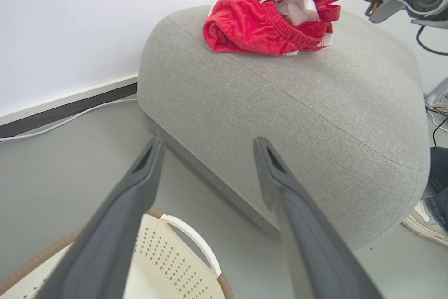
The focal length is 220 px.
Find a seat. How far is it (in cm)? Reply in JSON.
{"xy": [297, 112], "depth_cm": 30.4}
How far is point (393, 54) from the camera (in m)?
0.499
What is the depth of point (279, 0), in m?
0.334
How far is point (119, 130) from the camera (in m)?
0.553
